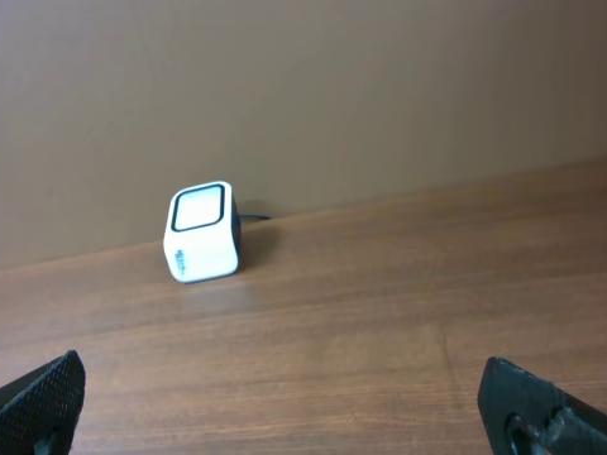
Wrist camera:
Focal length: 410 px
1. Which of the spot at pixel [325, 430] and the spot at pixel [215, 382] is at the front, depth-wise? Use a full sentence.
When the spot at pixel [325, 430] and the spot at pixel [215, 382] are compared by distance to the camera, the closer is the spot at pixel [325, 430].
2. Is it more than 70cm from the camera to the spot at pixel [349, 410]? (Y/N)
N
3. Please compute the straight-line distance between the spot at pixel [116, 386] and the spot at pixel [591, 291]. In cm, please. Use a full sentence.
As the crow flies, the spot at pixel [116, 386] to the spot at pixel [591, 291] is 43.2cm.
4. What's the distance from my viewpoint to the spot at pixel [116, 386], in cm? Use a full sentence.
The image puts the spot at pixel [116, 386] at a depth of 37.7cm.
